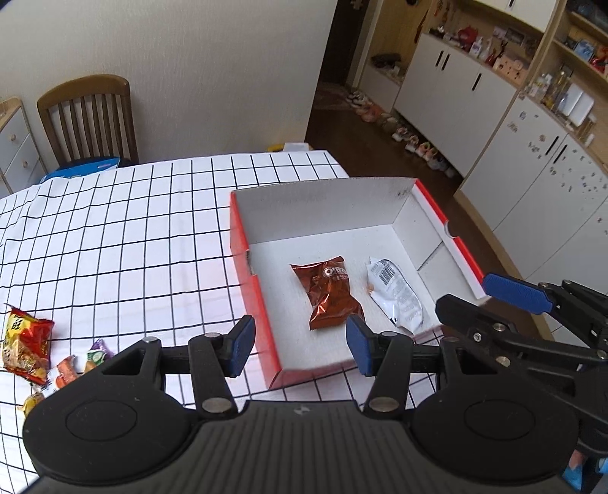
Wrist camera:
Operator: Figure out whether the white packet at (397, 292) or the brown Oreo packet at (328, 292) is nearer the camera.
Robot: The brown Oreo packet.
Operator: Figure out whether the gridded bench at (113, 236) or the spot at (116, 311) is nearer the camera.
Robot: The spot at (116, 311).
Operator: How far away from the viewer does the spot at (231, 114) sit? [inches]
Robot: 43.4 inches.
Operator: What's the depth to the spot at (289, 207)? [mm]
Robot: 369 millimetres.
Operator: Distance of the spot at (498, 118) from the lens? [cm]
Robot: 133.6 centimetres.
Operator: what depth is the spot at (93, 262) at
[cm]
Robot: 33.8 centimetres.
